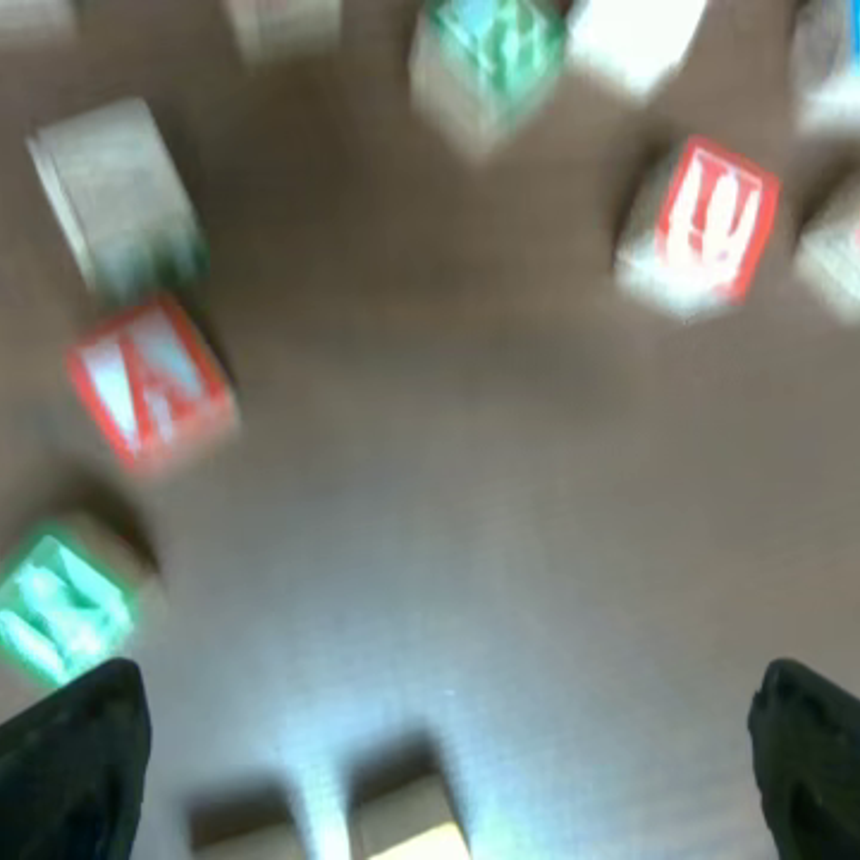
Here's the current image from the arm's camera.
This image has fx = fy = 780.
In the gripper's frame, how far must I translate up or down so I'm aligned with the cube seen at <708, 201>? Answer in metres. up by 0.036 metres
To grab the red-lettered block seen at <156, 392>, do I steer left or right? left
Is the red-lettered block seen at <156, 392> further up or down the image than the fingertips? up
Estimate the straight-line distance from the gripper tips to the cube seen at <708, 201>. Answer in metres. 0.166 metres
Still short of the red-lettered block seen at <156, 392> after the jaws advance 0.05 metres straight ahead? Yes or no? yes
